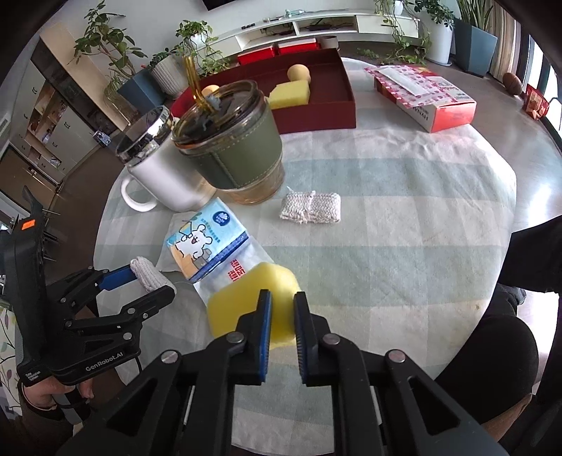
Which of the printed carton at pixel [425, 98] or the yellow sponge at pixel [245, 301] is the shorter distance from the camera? Closer: the yellow sponge
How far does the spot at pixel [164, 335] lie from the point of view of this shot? It's roughly 198 millimetres from the lens.
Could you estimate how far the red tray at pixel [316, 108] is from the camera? Maybe 219 millimetres.
